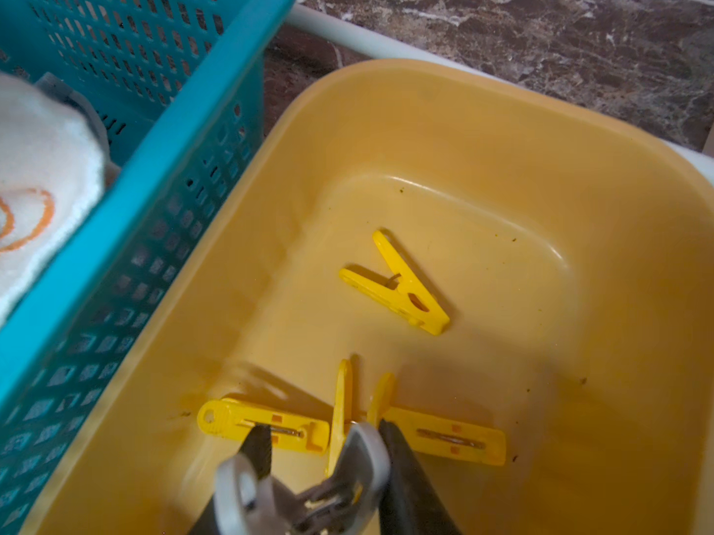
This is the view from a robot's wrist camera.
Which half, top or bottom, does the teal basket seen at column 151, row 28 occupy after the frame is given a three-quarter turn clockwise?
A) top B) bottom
B) bottom
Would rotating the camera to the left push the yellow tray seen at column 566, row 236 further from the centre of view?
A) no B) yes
B) yes
